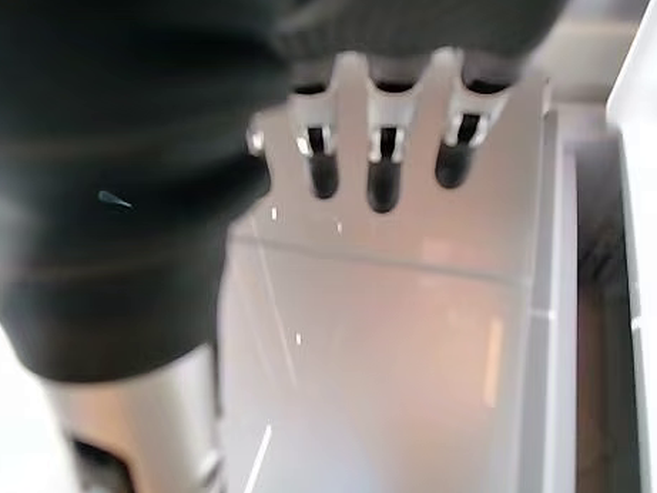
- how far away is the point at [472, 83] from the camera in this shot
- 6.2 inches
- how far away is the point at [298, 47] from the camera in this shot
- 3.2 inches
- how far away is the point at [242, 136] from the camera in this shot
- 2.5 inches
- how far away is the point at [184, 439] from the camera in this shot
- 3.2 inches
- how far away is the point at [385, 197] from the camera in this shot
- 8.2 inches
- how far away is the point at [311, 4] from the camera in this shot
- 2.8 inches
